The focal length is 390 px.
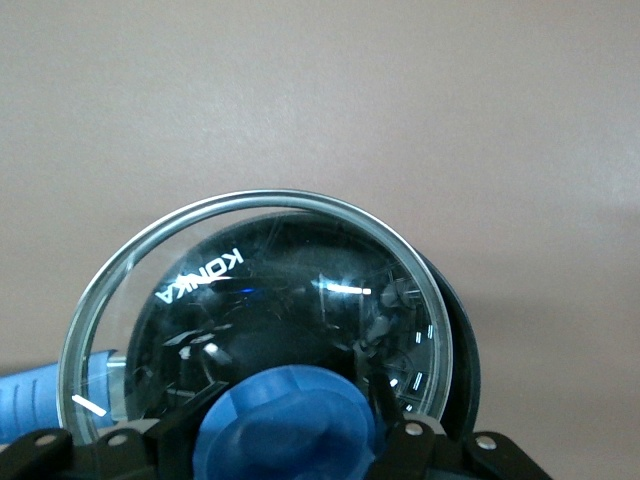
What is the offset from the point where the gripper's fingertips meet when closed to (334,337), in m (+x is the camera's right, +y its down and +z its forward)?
(0.016, -0.017, 0.023)

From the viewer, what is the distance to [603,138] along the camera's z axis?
26.1 cm

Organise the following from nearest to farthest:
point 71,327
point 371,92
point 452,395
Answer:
point 71,327, point 452,395, point 371,92

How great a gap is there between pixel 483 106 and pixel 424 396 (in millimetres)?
189

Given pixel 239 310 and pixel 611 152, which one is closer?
pixel 239 310

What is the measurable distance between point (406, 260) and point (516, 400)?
0.536 feet

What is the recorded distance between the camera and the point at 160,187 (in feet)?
0.85

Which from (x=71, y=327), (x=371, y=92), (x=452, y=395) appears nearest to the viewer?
(x=71, y=327)

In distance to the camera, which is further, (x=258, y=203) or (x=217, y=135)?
(x=217, y=135)

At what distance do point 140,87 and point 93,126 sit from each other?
0.134 feet

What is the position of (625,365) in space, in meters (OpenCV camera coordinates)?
(0.217, 0.087, 0.275)

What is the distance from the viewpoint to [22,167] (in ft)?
0.84

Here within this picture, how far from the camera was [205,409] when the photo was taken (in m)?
0.13

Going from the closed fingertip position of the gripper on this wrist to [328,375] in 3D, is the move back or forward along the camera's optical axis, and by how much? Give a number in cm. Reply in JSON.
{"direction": "back", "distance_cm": 2.2}

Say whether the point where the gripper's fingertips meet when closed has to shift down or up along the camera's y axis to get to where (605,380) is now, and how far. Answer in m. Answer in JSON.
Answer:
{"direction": "down", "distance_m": 0.036}

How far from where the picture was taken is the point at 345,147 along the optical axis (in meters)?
0.26

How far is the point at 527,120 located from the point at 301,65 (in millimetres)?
156

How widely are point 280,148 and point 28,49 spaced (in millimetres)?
174

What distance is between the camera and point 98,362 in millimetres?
189

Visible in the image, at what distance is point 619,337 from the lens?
273 millimetres

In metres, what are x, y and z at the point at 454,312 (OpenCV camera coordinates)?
(0.071, 0.037, 0.208)

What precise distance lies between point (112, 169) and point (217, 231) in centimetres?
12.1

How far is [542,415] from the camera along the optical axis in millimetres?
278

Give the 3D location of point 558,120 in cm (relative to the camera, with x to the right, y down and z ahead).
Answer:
(15.9, -8.4, 26.0)

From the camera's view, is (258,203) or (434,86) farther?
(434,86)

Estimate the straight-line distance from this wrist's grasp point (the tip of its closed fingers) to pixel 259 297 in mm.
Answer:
48

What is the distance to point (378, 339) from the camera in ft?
0.63
